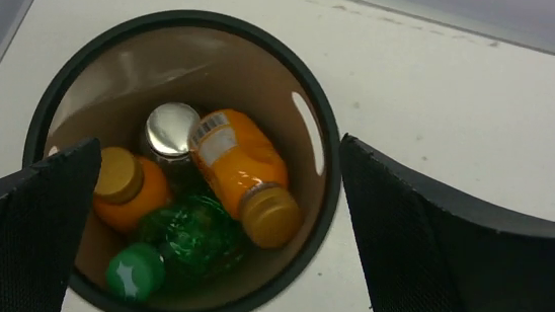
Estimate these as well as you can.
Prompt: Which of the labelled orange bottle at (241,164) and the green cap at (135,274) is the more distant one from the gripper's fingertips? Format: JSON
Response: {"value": "labelled orange bottle"}

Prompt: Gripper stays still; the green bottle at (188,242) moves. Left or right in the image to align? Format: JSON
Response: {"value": "right"}

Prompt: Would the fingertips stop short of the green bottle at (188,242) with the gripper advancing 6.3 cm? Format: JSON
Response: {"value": false}

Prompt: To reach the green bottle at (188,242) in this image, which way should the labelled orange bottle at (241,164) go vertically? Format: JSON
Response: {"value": "down"}

